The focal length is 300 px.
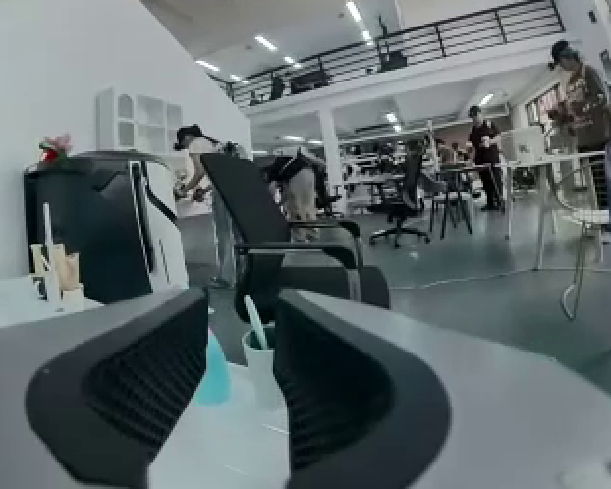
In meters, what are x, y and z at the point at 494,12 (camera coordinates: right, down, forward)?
(3.684, -3.762, 3.980)

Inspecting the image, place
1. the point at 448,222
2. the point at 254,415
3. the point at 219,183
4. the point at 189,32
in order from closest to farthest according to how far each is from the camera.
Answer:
the point at 254,415 → the point at 219,183 → the point at 448,222 → the point at 189,32

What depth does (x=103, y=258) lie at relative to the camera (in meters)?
1.144

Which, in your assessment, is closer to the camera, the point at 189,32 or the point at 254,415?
the point at 254,415

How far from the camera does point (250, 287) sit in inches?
39.85

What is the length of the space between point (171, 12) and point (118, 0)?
4614mm

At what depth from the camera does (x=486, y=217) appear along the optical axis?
3.778 metres

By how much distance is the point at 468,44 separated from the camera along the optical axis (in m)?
4.343

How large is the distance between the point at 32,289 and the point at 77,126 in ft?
5.602

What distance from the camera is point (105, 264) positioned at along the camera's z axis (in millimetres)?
1153

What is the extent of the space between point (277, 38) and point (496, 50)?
4815 millimetres

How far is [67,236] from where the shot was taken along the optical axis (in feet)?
3.466

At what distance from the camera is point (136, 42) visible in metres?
2.278

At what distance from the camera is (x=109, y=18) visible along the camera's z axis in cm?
190.9

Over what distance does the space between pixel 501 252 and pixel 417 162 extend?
4.050 ft

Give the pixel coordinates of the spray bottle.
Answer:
(211, 376)

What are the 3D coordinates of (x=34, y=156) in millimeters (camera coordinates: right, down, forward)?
(-1379, -356, 1089)
